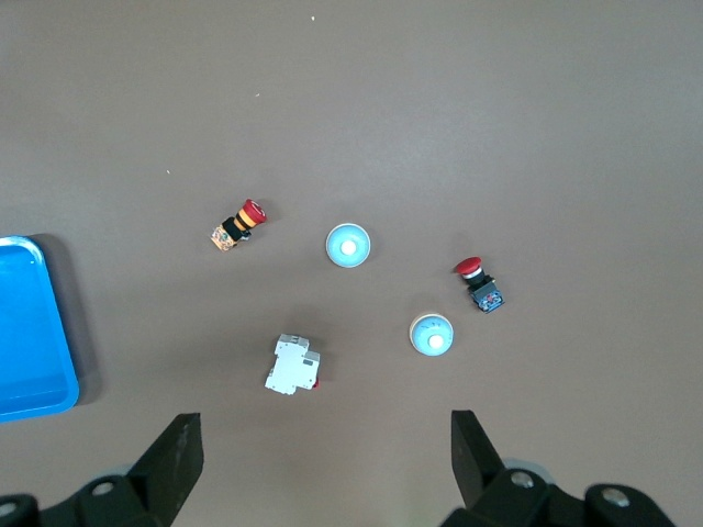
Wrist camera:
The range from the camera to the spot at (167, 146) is 60cm.
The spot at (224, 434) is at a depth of 66cm.
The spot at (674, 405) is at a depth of 67cm.
